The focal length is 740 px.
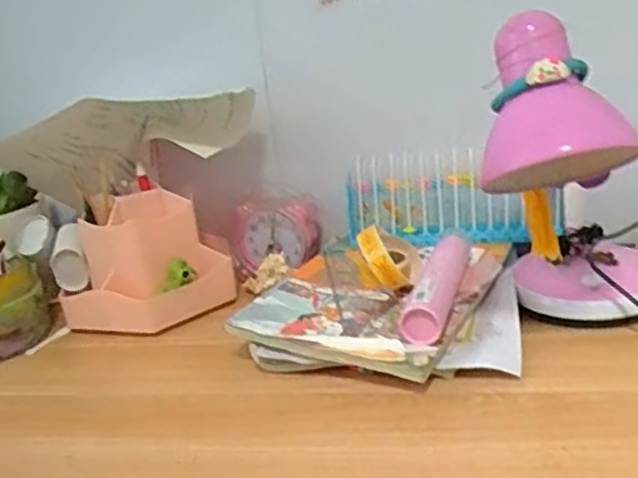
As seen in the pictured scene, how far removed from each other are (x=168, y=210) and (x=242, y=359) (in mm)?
183

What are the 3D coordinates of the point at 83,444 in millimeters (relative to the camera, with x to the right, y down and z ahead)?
(-183, 160, 580)

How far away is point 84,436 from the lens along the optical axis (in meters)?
0.586

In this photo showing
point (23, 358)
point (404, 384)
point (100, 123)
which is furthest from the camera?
point (100, 123)

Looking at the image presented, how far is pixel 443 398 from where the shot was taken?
0.571 metres

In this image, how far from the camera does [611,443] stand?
497mm

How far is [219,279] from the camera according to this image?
2.555 feet

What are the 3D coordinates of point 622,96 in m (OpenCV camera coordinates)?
(0.319, -0.150, 0.777)

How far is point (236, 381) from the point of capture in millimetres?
647

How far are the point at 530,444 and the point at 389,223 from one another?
0.339 m

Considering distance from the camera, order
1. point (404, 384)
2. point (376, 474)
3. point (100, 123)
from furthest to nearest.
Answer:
point (100, 123) > point (404, 384) > point (376, 474)

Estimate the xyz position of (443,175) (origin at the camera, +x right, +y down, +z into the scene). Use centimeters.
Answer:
(13.0, -6.6, 77.7)

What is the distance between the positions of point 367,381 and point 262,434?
0.101 metres

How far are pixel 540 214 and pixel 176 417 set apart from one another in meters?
0.344

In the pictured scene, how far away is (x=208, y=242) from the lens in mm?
865

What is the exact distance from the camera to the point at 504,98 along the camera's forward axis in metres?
0.540

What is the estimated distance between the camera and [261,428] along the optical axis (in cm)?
56.3

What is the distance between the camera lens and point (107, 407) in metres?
0.612

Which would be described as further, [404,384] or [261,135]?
[261,135]

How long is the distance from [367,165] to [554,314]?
250 millimetres

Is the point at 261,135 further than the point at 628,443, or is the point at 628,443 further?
the point at 261,135

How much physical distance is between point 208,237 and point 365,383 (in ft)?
1.089

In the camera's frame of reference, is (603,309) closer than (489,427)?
No
